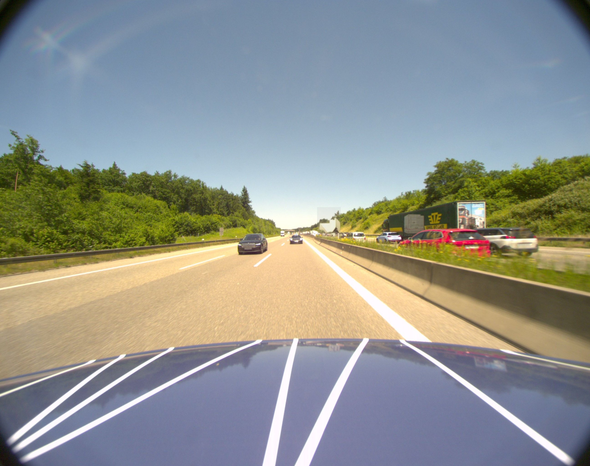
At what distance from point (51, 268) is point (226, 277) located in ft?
35.0

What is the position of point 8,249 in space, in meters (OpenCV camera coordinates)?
(-16.65, 0.82, 11.98)

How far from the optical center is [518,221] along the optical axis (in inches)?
929

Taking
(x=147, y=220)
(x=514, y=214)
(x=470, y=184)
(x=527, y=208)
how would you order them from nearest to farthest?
(x=527, y=208) < (x=514, y=214) < (x=470, y=184) < (x=147, y=220)

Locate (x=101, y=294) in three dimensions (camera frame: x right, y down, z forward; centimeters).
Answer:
(-580, 176, 618)

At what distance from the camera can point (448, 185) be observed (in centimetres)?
4604

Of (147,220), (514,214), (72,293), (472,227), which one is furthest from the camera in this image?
(147,220)

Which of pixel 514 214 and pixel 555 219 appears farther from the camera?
pixel 514 214

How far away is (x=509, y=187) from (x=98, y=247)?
50147 mm

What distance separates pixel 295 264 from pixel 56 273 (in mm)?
11893

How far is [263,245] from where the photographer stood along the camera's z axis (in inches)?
662

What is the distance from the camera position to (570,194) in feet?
68.3

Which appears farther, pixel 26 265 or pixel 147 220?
pixel 147 220

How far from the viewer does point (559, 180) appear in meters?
24.8

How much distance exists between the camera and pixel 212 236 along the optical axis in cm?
5249

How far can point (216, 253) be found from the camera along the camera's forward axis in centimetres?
1819

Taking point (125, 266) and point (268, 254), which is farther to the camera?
point (268, 254)

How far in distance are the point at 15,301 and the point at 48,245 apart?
1227cm

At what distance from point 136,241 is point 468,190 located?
4782 cm

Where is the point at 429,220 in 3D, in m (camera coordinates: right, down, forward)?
(14.41, -1.58, 22.32)

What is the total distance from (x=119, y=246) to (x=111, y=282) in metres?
15.7

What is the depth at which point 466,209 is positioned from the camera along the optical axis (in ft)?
58.7

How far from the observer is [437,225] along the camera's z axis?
20995 mm
